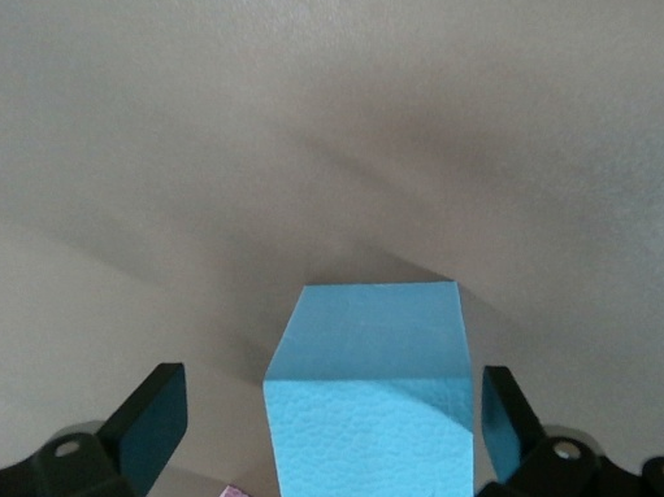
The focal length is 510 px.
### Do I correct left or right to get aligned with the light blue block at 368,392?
right

